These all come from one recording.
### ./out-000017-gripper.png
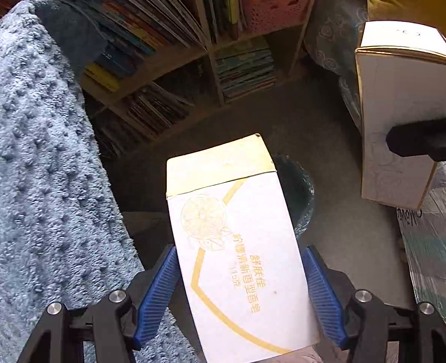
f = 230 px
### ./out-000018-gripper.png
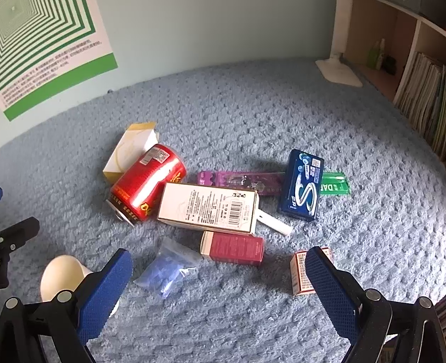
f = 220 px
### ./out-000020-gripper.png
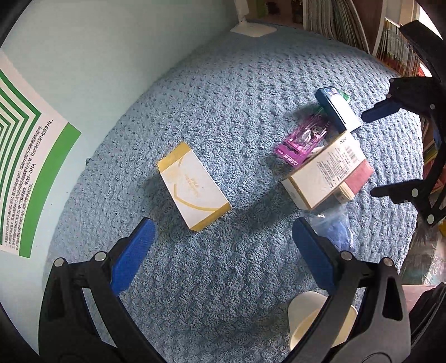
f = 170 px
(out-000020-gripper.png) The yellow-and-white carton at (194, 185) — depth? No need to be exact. 225 mm
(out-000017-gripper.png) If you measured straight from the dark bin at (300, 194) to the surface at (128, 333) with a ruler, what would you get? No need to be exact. 595 mm
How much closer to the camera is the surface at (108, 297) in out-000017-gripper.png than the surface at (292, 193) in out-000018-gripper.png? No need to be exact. 198 mm
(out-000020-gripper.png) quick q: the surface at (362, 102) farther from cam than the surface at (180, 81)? no
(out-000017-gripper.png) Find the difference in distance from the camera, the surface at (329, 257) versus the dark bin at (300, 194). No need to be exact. 179 mm
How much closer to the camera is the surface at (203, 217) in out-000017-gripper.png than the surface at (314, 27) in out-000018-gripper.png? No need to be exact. 373 mm
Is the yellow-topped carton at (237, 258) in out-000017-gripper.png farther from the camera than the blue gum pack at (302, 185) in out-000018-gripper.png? no
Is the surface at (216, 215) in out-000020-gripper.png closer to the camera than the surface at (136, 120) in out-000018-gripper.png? yes
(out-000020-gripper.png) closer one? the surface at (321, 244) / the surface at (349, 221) the surface at (321, 244)
